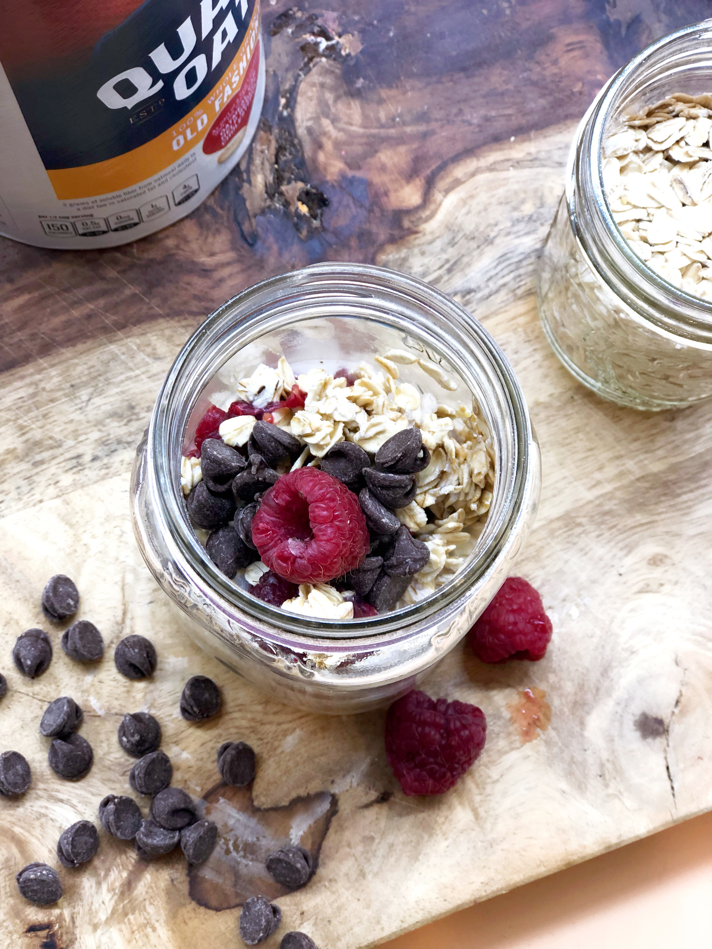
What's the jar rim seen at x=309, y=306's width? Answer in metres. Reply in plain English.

The jar rim seen at x=309, y=306 measures 0.076m across.

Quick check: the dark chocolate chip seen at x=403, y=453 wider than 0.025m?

no

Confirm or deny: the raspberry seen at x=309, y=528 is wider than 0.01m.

yes

